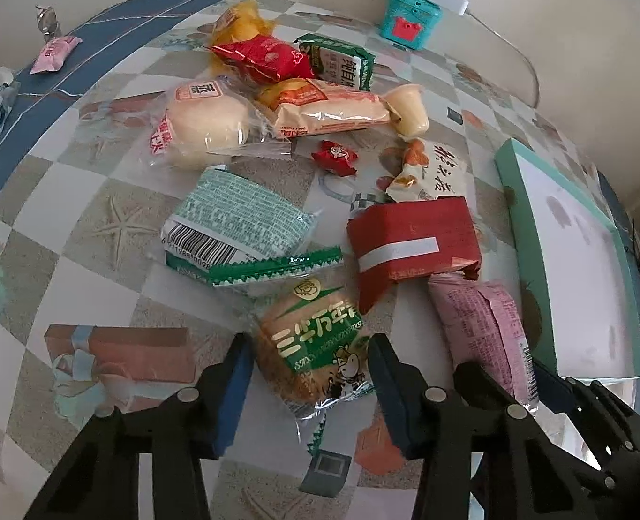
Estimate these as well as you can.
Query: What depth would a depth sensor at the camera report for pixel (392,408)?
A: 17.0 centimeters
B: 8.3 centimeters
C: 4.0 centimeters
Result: B
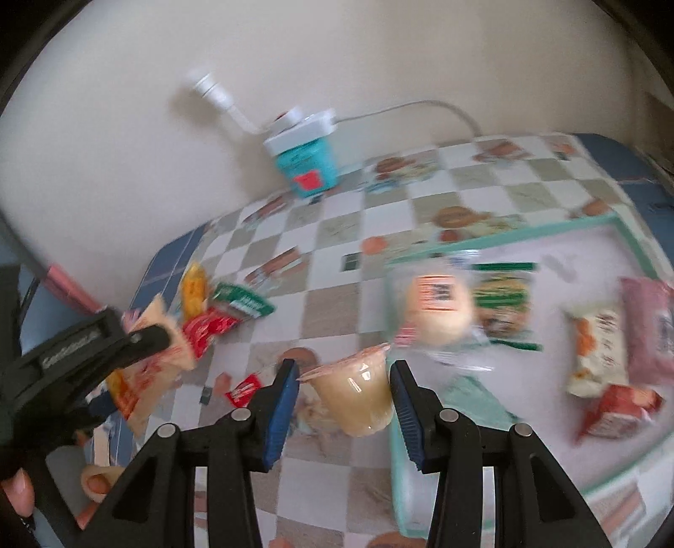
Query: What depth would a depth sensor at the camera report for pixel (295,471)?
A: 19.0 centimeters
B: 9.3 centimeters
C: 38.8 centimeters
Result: A
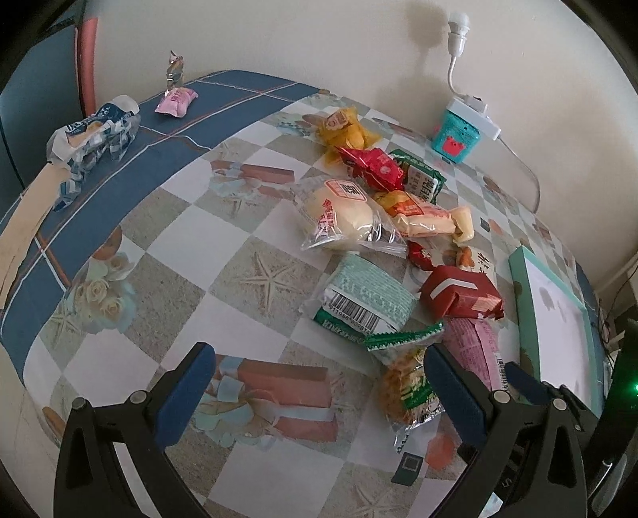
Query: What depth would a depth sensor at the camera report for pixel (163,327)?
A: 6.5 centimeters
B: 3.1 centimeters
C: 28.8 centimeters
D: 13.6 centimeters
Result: D
